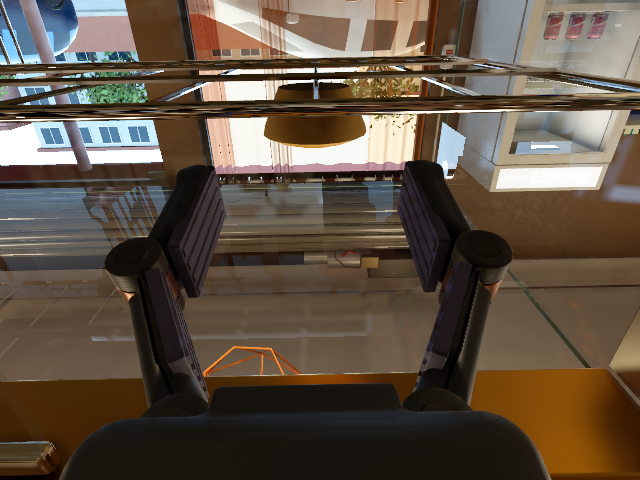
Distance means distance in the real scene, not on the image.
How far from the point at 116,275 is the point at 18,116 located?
82 millimetres

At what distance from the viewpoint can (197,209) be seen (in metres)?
0.12

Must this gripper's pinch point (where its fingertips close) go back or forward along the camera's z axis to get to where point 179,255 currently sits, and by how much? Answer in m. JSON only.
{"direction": "back", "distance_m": 0.031}

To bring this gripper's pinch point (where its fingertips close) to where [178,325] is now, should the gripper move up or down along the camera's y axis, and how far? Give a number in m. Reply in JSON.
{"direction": "down", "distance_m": 0.034}

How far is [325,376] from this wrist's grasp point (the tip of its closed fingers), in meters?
0.10

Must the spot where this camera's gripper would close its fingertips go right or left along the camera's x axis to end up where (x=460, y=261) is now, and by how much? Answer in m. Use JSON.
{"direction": "right", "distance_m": 0.041}

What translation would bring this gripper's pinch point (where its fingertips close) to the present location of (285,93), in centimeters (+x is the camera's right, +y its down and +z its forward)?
(-1.6, -6.7, 6.4)

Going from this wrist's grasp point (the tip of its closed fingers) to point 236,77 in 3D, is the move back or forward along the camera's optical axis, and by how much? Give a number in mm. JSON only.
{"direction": "forward", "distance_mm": 74}

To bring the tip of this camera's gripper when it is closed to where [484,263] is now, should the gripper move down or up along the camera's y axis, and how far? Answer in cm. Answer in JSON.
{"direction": "down", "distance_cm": 2.0}

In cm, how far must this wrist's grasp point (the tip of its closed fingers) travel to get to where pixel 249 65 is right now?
20.9

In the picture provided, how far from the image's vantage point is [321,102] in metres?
0.13

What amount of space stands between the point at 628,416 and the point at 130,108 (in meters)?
0.25

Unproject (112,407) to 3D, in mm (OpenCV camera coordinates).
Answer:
(-100, 80, 173)

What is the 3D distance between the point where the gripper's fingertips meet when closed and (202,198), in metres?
0.04

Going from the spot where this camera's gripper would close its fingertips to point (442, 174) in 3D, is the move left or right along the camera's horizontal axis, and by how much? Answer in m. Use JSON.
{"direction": "right", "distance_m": 0.047}

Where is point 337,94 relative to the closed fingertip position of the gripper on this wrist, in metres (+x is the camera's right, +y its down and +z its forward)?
(0.013, -0.066, 0.062)

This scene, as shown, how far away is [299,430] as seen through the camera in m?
0.05

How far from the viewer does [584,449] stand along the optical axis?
152 mm

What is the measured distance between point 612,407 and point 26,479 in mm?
256

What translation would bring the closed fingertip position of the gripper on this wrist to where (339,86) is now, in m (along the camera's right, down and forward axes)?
(0.015, -0.074, 0.072)
